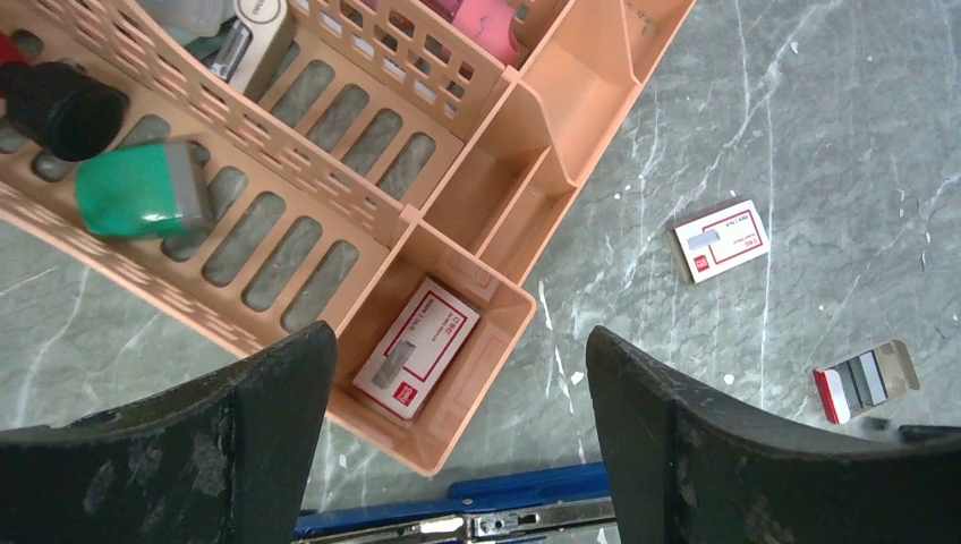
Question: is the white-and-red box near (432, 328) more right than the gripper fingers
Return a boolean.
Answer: False

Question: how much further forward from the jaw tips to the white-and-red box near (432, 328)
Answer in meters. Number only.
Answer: 0.07

